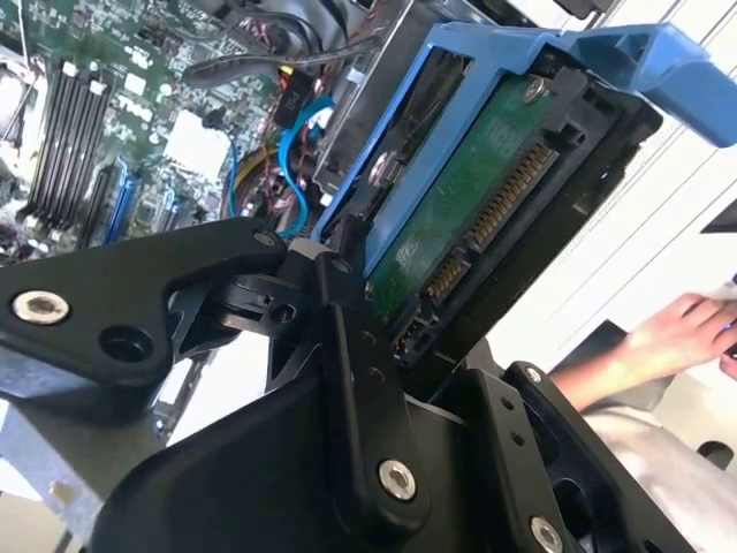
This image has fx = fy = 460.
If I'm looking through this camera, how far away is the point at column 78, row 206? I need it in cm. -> 40.0
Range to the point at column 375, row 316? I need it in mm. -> 101
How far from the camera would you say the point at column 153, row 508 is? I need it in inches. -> 2.1
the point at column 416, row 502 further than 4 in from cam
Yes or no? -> No.
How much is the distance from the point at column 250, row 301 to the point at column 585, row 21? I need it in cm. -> 19.5
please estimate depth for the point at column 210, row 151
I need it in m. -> 0.374
